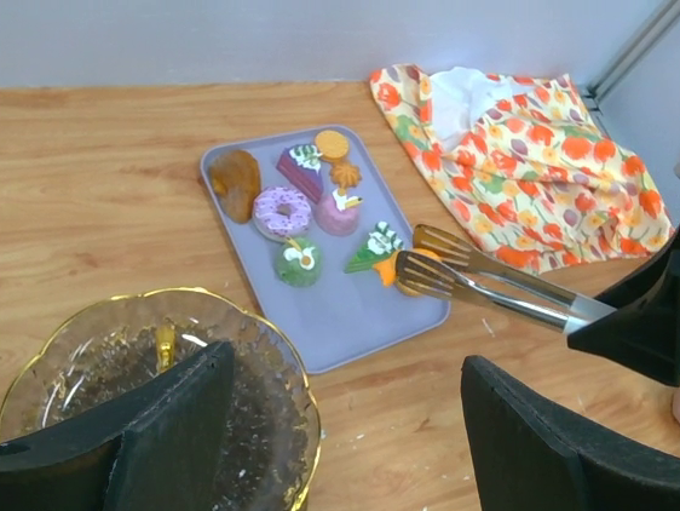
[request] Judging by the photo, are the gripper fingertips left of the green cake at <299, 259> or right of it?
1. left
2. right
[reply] 2
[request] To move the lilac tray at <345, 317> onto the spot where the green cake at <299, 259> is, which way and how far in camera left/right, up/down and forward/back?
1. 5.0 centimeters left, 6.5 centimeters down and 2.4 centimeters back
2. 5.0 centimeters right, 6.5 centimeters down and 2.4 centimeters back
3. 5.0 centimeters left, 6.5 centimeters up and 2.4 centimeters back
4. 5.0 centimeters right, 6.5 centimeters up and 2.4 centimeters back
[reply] 3
